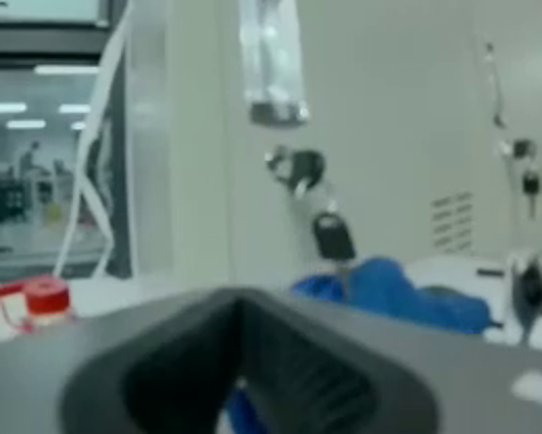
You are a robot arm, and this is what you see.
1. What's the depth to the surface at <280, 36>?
6.8 in
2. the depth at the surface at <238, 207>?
6.7 in
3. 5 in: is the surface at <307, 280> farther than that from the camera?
yes
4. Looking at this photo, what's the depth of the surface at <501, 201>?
12.6 in
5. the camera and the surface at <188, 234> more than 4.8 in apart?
yes
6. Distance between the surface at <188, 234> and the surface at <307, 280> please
3.0 in
